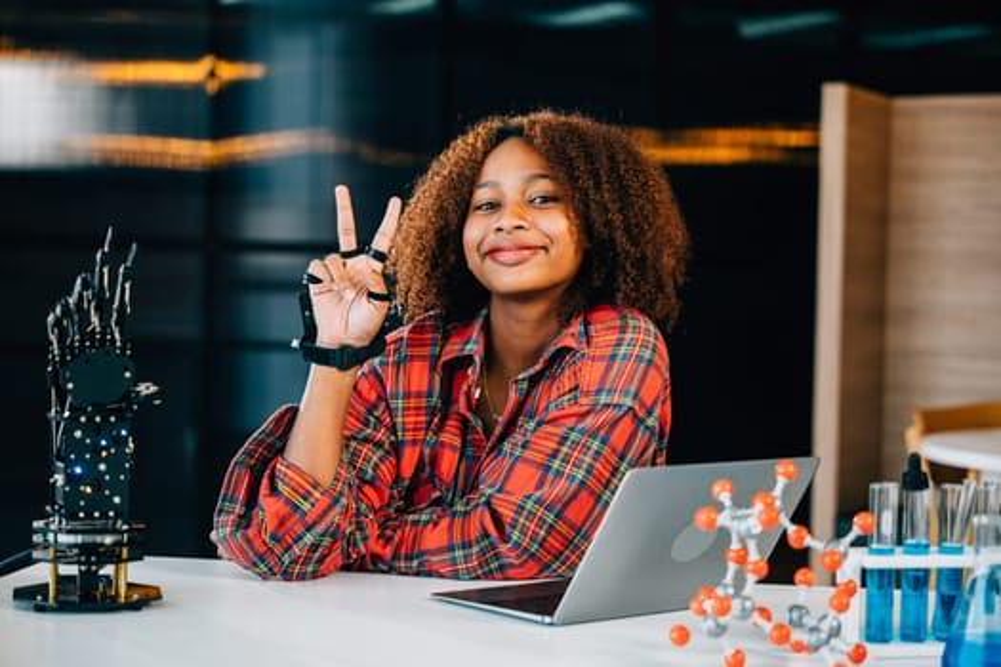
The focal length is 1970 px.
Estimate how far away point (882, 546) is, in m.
1.516
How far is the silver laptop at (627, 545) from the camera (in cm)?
160.3
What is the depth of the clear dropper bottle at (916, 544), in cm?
152.0
